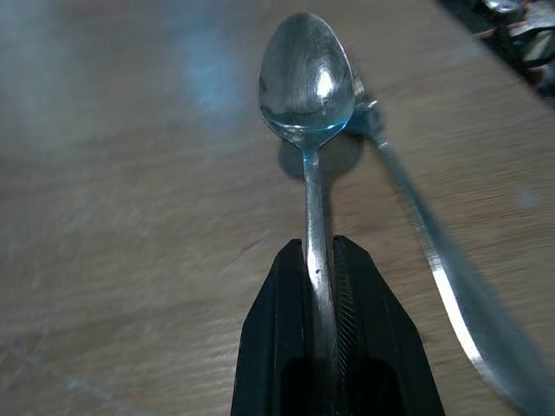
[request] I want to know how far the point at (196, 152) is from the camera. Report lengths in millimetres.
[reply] It's about 178 millimetres away.
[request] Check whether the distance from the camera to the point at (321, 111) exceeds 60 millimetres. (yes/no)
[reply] yes
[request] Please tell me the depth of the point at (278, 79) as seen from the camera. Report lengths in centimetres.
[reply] 14 centimetres, roughly.
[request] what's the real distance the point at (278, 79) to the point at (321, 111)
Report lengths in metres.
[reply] Just about 0.02 metres.
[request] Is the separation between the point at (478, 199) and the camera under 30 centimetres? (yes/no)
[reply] yes
